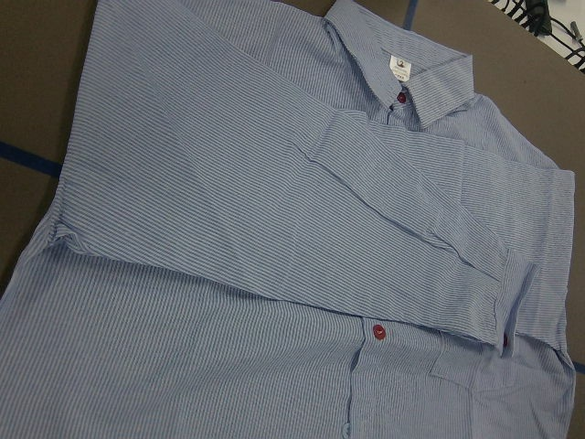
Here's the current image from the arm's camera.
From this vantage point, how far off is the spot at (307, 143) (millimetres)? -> 370 mm
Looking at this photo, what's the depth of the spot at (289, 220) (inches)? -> 13.8 in
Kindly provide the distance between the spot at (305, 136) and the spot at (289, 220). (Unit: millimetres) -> 77 mm
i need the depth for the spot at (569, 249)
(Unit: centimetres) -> 49.6 cm
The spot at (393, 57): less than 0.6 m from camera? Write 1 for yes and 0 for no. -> 1
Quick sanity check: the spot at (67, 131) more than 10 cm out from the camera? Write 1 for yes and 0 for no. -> 1
